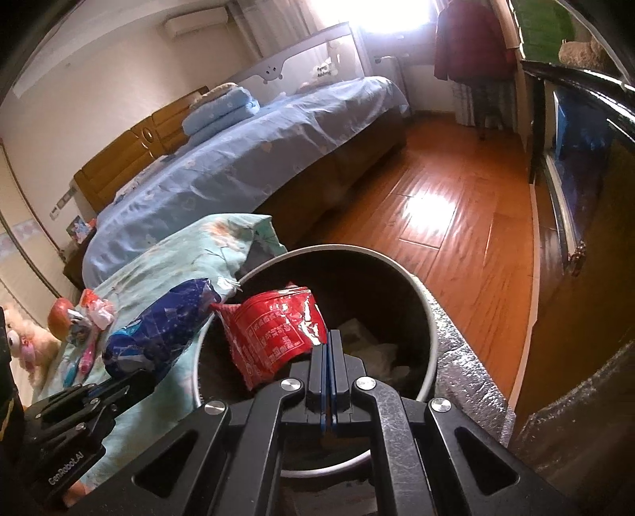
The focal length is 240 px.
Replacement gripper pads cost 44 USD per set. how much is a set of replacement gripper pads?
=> A set costs 44 USD.
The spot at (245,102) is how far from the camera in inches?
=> about 52.1 inches
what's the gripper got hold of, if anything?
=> a crumpled red wrapper
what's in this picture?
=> A gripper holds a crumpled red wrapper over an open bin in a bedroom with a blue-covered bed and a shiny wood-look floor.
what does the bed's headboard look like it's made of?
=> It looks like wood.
